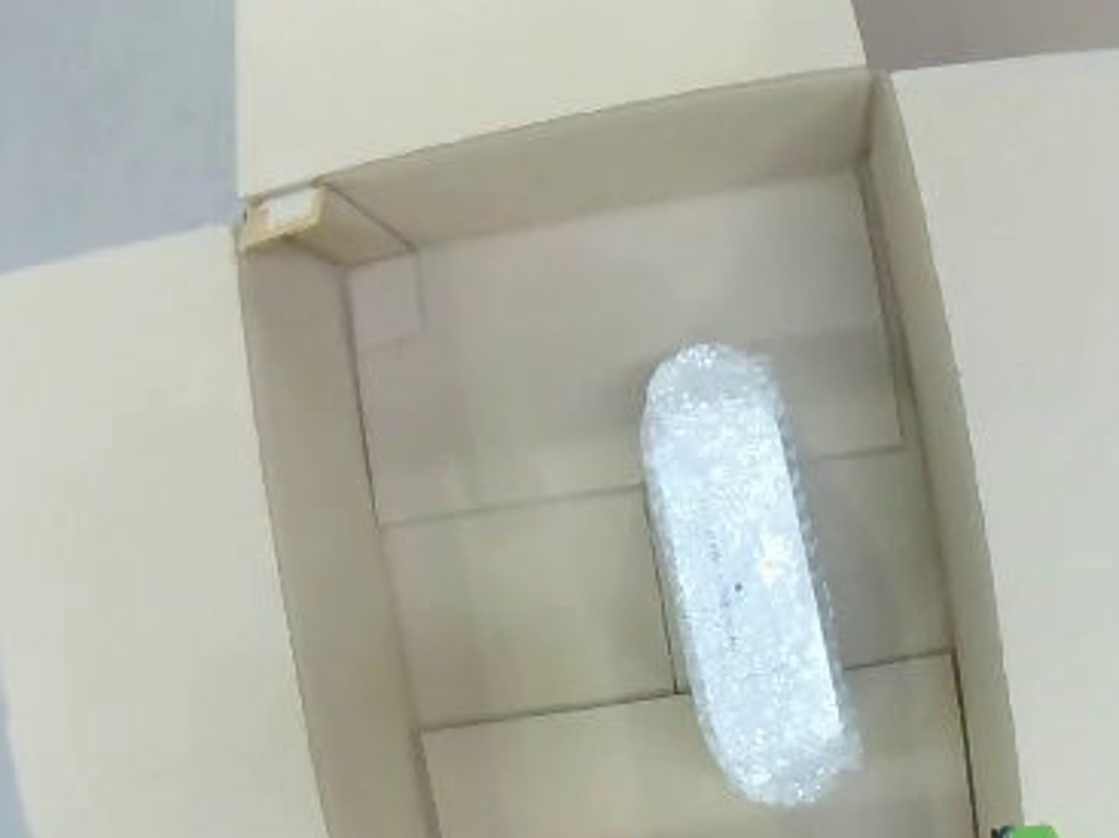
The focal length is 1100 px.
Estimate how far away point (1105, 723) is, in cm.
35.6
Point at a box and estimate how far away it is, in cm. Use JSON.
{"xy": [135, 623], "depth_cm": 39.0}
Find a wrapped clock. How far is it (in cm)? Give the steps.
Position in the image: (742, 571)
Opposite edges: (692, 349), (791, 804)
Apparent size = √((791 − 692)² + (804 − 349)²) = 466 px
True size ≈ 17.6 cm
Depth = focal length × true size / apparent size = 1100 × 17.6 / 466 = 41.5 cm
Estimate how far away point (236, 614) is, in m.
0.40
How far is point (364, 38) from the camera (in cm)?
37.9
